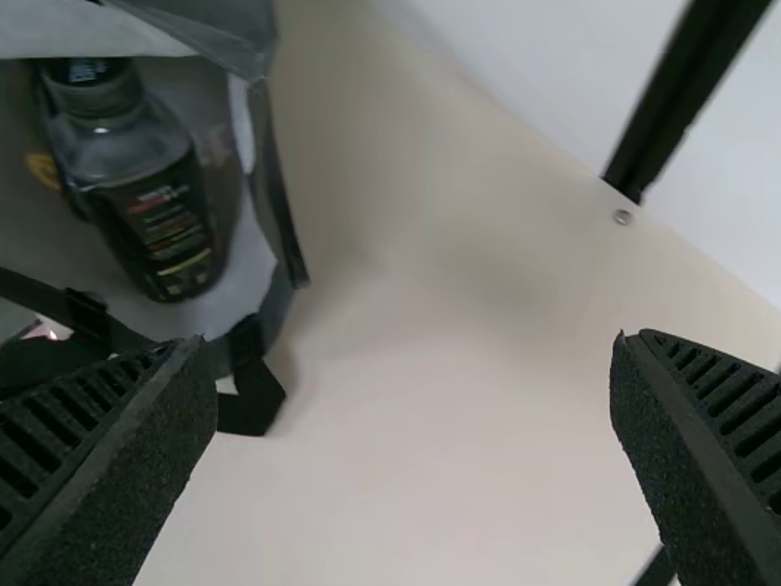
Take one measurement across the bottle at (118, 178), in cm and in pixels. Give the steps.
Physical size ~ 6.6 cm
Edges: (72, 193), (195, 154)
Size in pixels = sqrt((195 - 72)**2 + (193 - 154)**2) = 129 px
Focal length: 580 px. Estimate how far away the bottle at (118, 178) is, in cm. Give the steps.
Distance = focal length * physical size / size in pixels = 580 * 6.6 / 129 = 29.7 cm
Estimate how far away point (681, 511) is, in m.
0.083
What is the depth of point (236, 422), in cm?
37.2
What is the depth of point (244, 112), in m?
0.241
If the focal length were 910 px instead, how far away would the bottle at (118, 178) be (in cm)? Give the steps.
Distance = focal length * physical size / size in pixels = 910 * 6.6 / 129 = 46.6 cm
